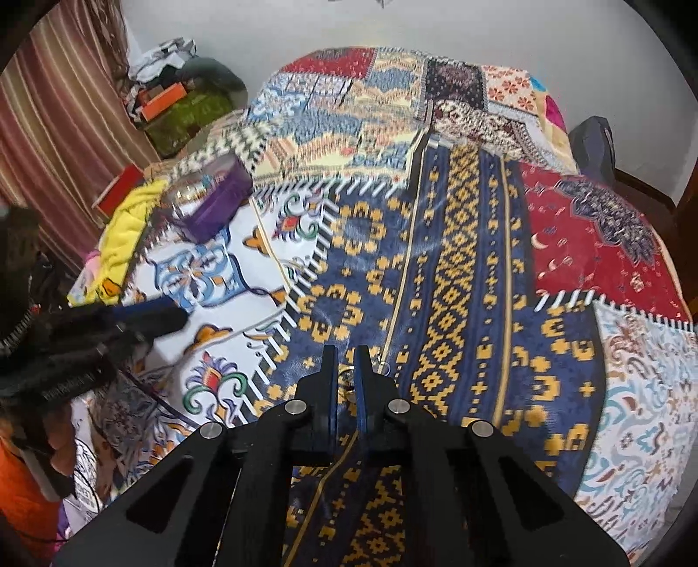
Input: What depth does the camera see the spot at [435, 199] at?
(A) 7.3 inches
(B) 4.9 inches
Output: (A)
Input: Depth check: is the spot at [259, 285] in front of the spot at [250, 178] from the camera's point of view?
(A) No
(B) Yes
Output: (B)
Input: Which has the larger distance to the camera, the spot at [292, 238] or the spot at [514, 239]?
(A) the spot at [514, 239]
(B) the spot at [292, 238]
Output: (B)
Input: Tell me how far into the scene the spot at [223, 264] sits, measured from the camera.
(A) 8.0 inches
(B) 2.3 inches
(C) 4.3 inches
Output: (A)
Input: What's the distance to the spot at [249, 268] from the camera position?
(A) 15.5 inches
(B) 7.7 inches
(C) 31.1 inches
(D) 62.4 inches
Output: (B)
